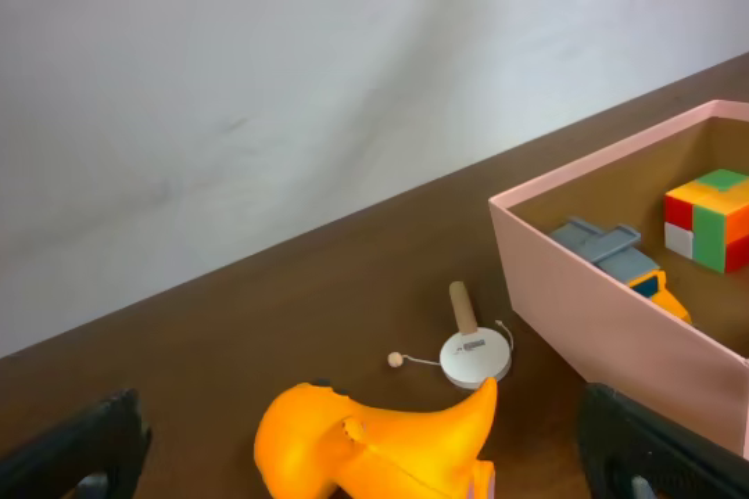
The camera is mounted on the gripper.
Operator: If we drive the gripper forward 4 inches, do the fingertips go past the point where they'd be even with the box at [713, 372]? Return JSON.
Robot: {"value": true}
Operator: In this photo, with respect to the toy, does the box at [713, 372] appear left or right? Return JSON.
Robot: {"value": "right"}
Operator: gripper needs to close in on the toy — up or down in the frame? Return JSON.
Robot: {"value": "down"}
